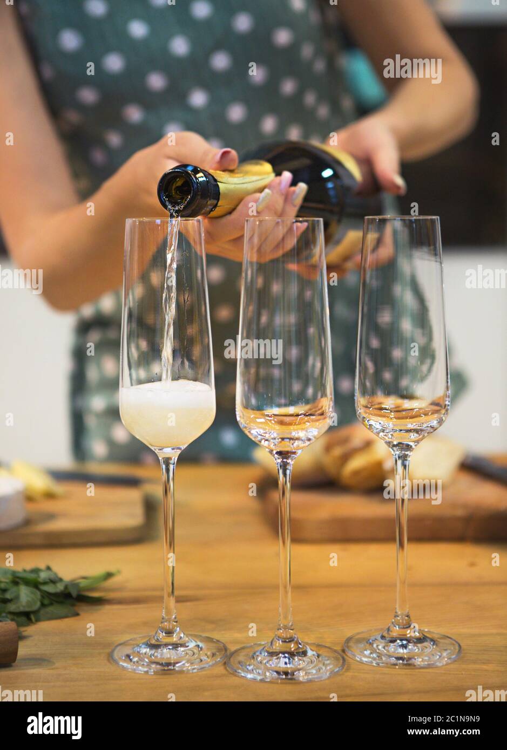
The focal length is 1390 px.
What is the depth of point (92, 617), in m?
0.80
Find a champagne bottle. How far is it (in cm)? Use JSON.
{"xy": [258, 172], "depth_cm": 85.9}
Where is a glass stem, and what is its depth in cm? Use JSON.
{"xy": [284, 539], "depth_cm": 73.3}
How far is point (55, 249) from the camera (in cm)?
109.2
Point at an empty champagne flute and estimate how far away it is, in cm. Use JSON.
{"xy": [283, 405], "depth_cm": 71.9}
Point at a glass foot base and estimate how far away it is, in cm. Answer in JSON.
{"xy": [285, 663], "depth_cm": 72.1}
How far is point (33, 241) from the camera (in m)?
1.13
